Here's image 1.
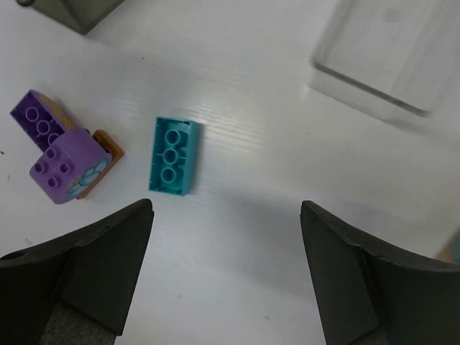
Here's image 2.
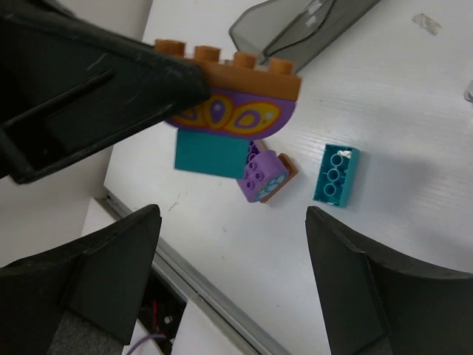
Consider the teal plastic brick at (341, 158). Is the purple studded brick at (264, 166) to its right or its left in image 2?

left

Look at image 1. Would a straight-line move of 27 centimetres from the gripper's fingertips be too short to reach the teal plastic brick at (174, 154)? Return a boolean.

false

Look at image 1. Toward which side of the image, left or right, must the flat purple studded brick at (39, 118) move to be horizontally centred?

right

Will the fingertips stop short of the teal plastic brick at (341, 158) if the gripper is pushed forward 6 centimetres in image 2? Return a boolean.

true

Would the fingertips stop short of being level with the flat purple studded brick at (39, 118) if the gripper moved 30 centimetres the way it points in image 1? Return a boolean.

false

